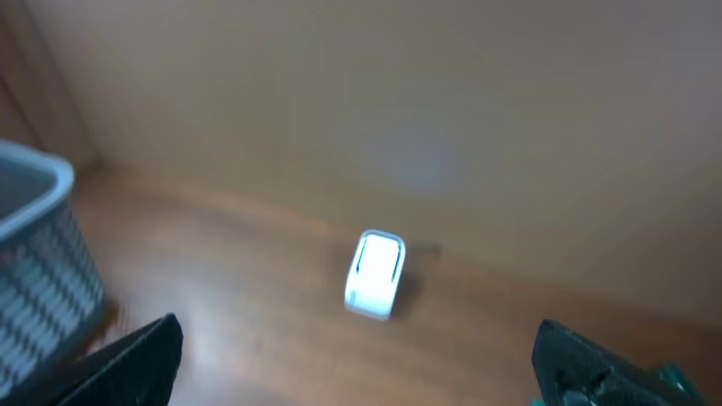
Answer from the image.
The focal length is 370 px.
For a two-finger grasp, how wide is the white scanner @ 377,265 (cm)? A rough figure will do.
About 9 centimeters across.
